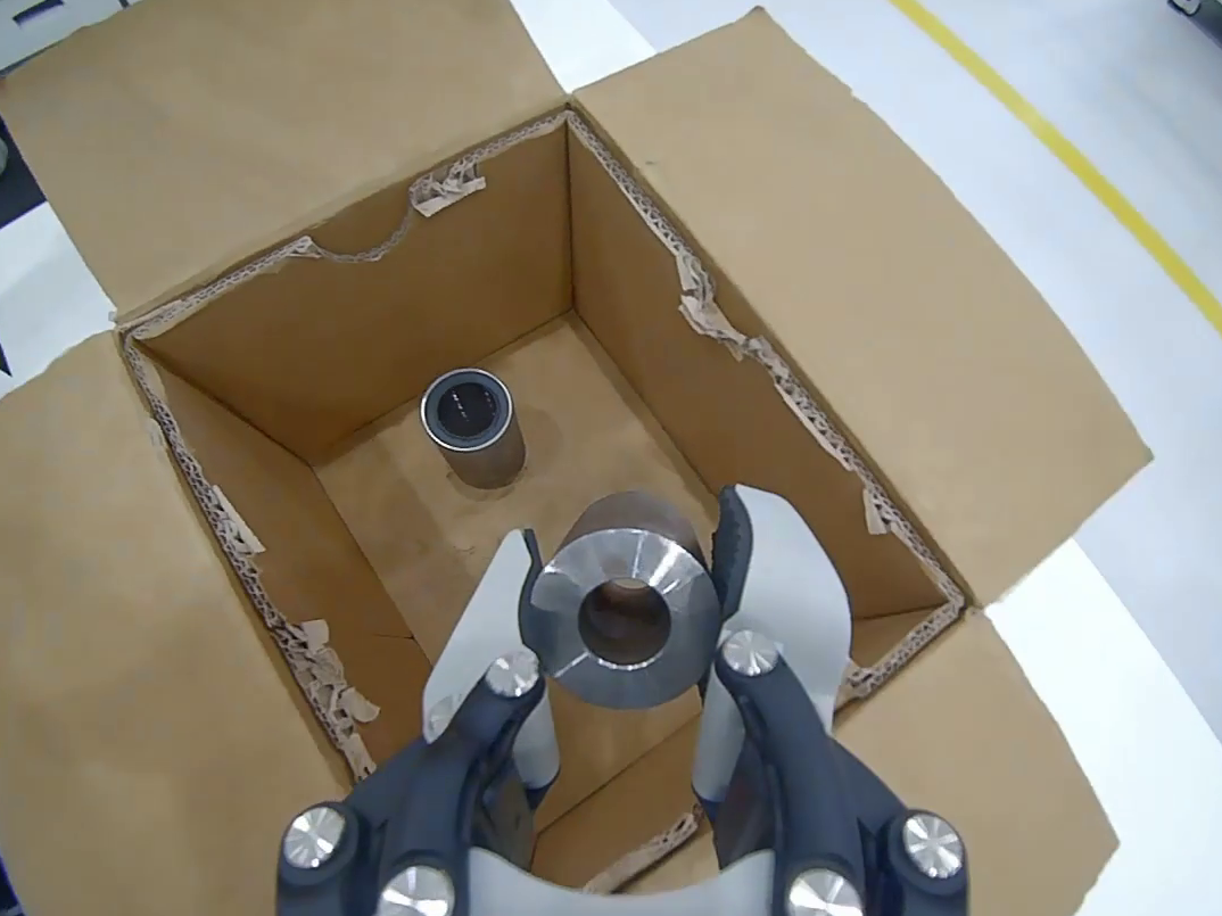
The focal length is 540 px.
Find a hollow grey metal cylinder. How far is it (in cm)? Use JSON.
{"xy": [468, 413], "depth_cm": 33.2}
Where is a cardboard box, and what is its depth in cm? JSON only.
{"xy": [327, 183], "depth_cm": 23.1}
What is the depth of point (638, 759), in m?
0.333
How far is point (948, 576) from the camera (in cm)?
22.0
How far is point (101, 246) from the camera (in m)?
0.209
